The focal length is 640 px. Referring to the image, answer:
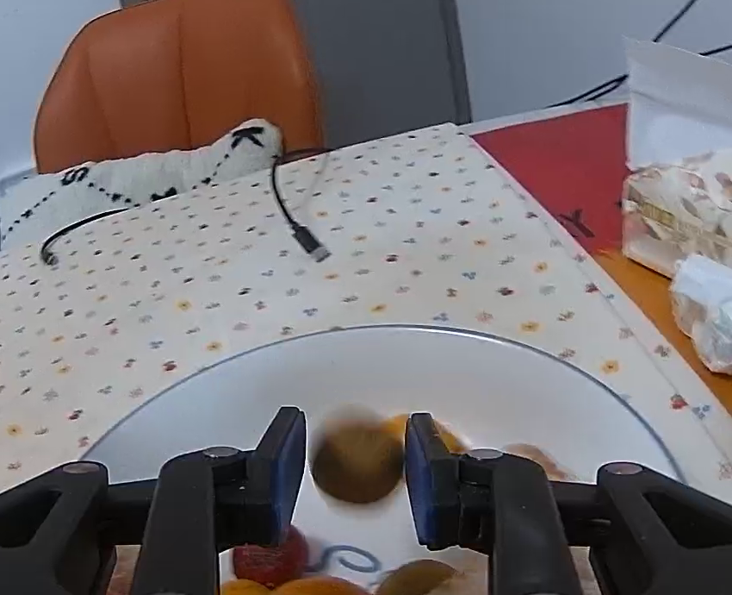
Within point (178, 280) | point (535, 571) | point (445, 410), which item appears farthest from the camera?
point (178, 280)

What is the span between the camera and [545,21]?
1218 mm

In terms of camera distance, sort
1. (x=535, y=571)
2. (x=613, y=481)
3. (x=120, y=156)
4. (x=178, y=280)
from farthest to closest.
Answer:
(x=120, y=156), (x=178, y=280), (x=613, y=481), (x=535, y=571)

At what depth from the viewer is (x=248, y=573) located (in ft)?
0.603

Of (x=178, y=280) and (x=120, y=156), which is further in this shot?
(x=120, y=156)

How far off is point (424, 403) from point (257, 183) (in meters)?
0.340

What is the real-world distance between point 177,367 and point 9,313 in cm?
18.3

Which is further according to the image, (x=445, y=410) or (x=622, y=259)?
(x=622, y=259)

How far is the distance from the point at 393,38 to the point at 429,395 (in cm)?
162.7

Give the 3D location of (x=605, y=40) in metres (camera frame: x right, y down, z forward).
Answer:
(0.435, -0.460, 1.039)

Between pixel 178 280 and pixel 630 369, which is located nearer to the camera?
pixel 630 369

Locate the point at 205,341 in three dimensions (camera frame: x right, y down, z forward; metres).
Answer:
(-0.085, 0.024, 0.336)

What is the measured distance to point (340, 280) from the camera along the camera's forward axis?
365mm

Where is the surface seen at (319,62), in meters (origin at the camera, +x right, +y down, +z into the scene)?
(-0.124, -0.635, 1.664)

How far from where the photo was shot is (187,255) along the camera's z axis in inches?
16.97

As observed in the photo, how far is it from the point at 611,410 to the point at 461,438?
2.24 inches

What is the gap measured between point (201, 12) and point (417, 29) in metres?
0.968

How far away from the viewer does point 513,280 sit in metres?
0.329

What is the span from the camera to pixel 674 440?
213mm

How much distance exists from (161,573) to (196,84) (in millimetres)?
918

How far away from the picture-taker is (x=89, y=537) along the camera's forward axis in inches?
3.01

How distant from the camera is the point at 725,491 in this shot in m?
0.188

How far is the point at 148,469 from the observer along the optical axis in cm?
22.2
